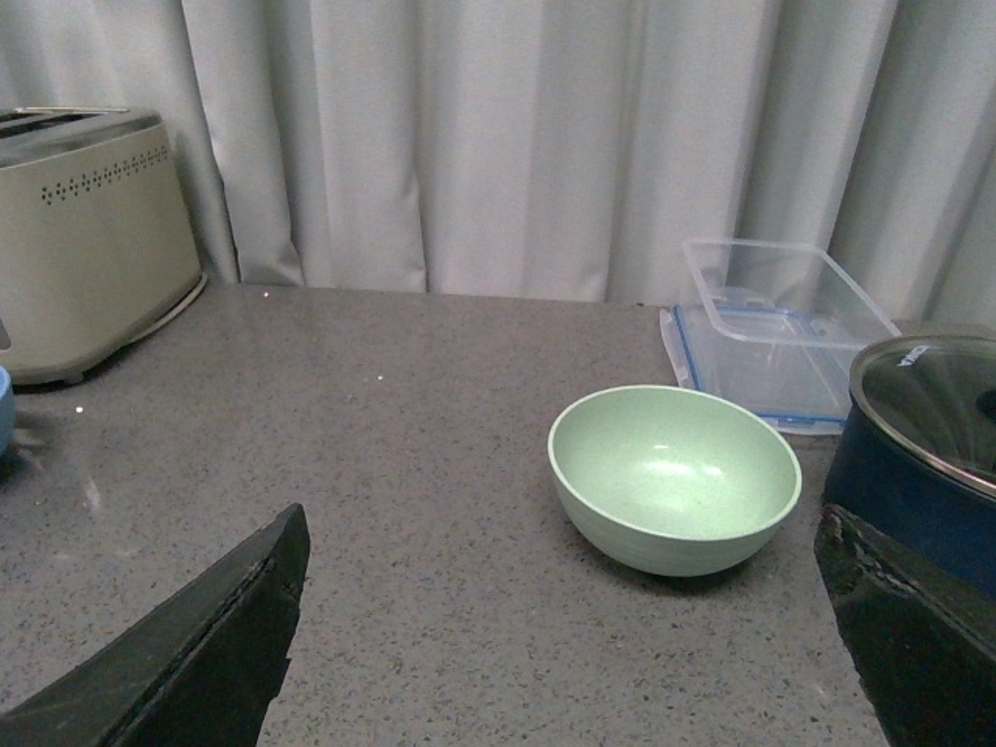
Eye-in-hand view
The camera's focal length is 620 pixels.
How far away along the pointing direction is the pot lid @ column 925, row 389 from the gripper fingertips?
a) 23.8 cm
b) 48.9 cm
a)
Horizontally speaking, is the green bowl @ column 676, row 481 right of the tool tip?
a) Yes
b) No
a)
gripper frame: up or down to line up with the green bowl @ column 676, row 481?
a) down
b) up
a)
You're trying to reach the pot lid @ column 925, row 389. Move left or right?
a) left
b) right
b)
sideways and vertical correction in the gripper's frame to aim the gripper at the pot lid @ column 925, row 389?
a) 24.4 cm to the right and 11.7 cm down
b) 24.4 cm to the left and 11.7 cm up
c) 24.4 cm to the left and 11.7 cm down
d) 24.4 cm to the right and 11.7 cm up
a)
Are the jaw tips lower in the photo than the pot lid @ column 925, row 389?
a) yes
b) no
a)
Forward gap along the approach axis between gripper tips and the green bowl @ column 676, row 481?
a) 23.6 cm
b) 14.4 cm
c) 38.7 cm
a)
